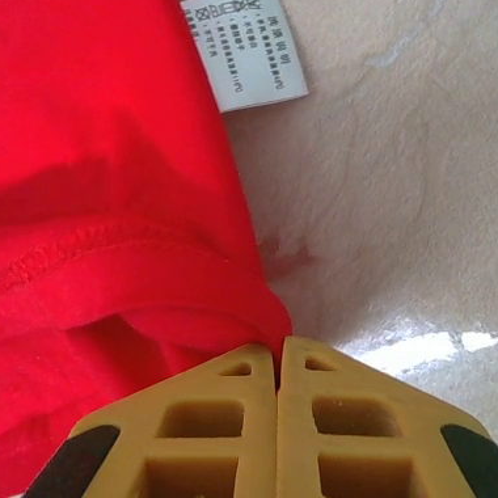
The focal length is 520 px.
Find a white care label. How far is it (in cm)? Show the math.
Pixel: (244, 43)
Endpoints: (203, 60), (292, 33)
Size in the image = √((292 - 203)² + (60 - 33)²) = 93 px
True size ≈ 2.5 cm
Depth = focal length · true size / size in the image = 520 · 2.5 / 93 = 14.0 cm
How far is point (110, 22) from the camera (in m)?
0.147
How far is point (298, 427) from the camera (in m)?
0.064
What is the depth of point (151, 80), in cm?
14.3
